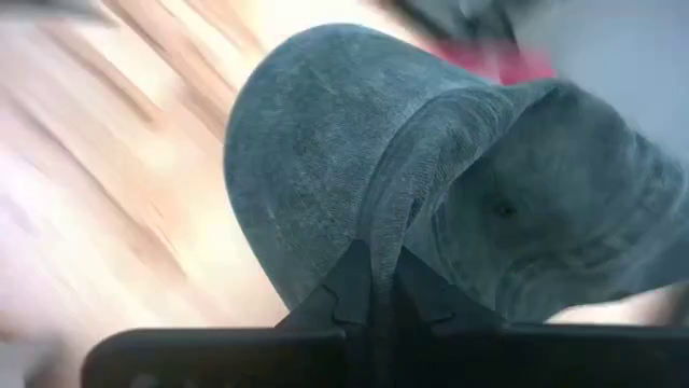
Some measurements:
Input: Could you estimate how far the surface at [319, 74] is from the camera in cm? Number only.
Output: 13.4
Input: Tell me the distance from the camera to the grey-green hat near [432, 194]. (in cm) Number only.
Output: 10.0
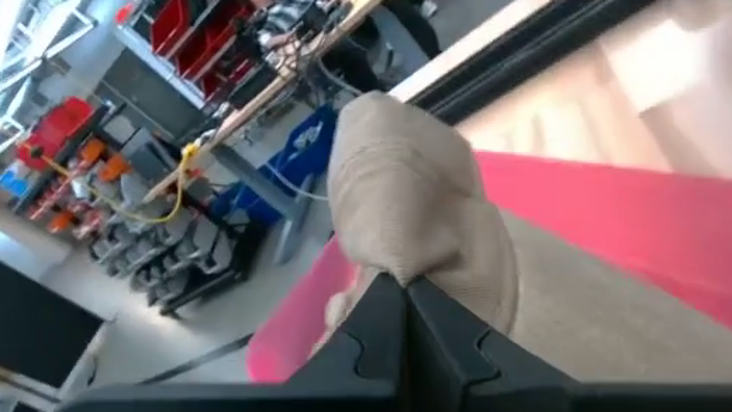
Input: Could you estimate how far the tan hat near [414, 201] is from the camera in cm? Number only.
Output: 12.2
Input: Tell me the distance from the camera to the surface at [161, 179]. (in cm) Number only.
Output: 242.3
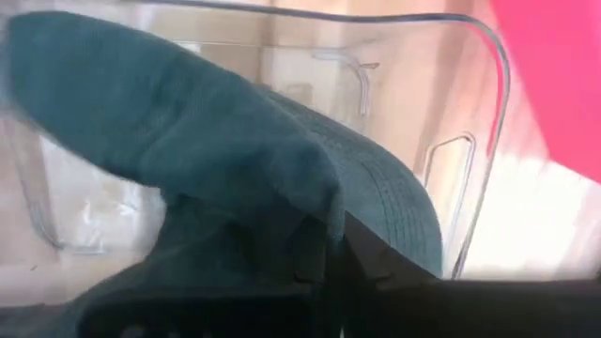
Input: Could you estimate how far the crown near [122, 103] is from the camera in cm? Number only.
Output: 15.2
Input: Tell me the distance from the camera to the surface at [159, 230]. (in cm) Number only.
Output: 22.1
